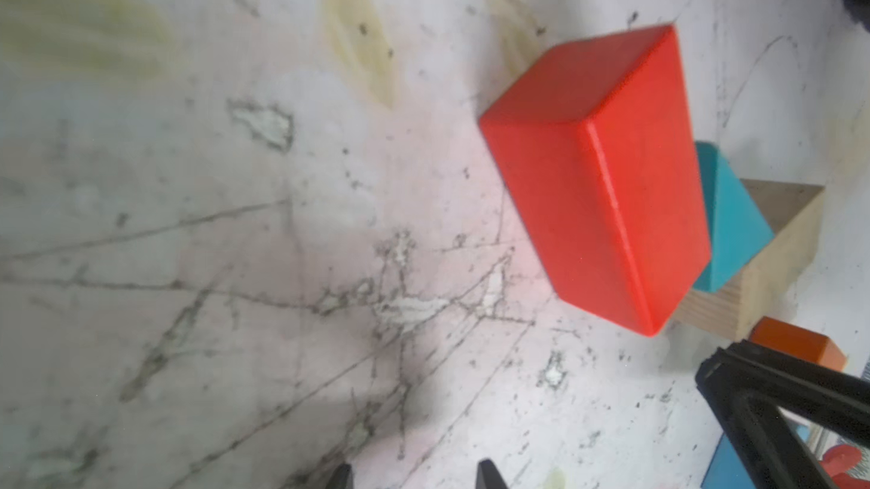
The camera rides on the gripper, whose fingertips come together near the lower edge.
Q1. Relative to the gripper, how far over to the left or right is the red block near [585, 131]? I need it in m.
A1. 0.029 metres to the right

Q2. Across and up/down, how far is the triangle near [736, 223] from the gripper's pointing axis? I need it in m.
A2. 0.086 metres to the right / 0.047 metres up

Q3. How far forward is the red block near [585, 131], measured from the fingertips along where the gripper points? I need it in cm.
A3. 0.9 centimetres

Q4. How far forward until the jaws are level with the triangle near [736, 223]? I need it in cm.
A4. 3.8 centimetres

